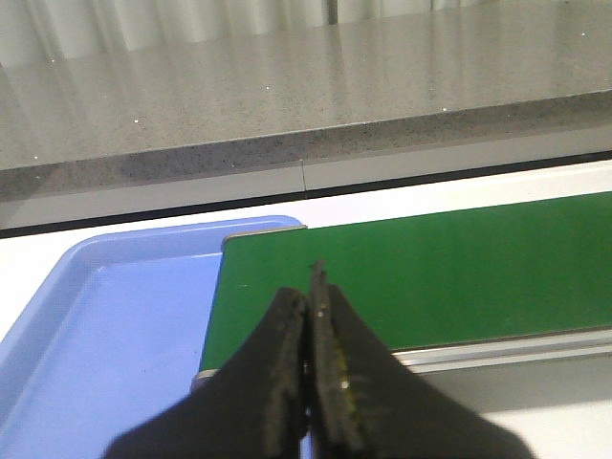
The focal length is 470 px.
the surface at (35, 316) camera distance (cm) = 43.0
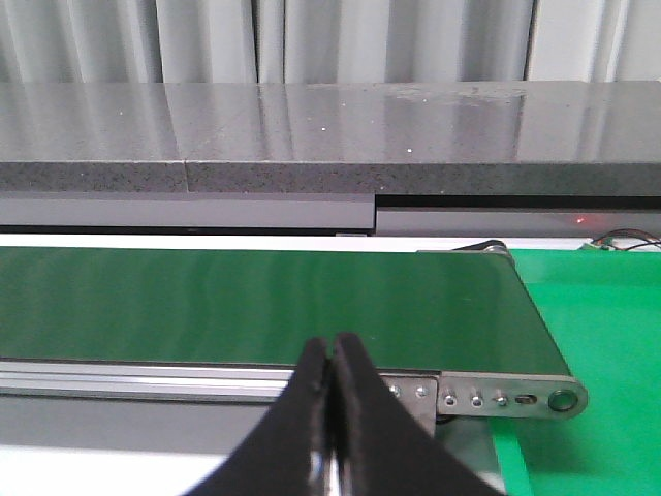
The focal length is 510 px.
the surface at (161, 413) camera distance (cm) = 36.2
